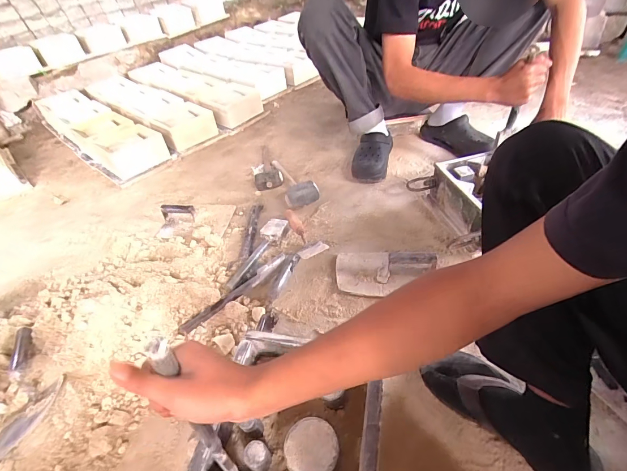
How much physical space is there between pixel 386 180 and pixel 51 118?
4.980 feet

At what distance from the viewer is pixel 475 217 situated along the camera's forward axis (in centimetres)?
77.5

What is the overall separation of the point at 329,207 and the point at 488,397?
629 mm

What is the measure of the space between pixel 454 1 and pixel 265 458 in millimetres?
1180

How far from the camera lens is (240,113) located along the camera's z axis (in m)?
1.421

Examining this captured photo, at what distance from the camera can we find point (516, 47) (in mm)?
960

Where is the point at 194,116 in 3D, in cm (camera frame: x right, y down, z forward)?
(-47.9, -47.7, 130.7)

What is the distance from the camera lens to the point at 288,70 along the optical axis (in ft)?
5.234

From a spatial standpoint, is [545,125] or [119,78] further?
[119,78]

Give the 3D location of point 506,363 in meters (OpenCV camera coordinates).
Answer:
(0.278, 0.184, 0.467)

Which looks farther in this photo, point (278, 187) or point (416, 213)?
point (278, 187)

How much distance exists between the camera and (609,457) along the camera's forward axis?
49.5cm

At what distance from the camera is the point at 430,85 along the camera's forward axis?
2.639 ft

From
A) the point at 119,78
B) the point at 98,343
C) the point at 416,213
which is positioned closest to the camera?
the point at 98,343

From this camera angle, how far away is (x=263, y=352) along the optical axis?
59.3cm

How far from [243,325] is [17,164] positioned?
1.366 m

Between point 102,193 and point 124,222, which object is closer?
point 124,222

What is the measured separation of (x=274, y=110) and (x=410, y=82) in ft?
2.794

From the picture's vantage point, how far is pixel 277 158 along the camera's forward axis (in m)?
1.204

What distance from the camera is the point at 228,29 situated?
1919 millimetres

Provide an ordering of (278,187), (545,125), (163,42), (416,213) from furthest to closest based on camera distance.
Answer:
(163,42) → (278,187) → (416,213) → (545,125)

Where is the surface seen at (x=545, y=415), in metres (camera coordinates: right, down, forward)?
(0.318, 0.246, 0.446)

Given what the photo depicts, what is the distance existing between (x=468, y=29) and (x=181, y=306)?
45.33 inches
